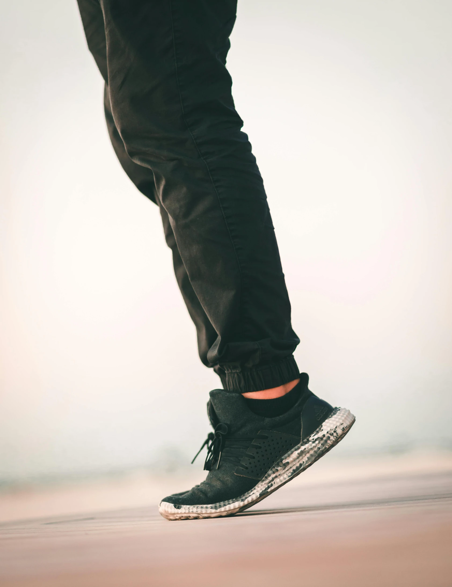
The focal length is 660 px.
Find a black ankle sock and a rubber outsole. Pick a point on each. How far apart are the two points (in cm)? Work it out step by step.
Black ankle sock: at (274, 404), depth ≈ 87.4 cm
Rubber outsole: at (274, 474), depth ≈ 83.9 cm
Difference in the image plane ≈ 8.4 cm
Depth difference = 87.4 - 83.9 = 3.5 cm
Distance = sqrt(difference in the image plane^2 + depth difference^2) = sqrt(8.4^2 + 3.5^2) = 9.1 cm
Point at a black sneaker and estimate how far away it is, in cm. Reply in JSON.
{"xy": [257, 452], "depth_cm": 85.2}
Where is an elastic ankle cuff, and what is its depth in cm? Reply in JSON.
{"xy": [259, 376], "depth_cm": 86.2}
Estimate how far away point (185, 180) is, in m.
0.846
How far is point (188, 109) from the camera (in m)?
0.846
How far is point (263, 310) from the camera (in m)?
0.849
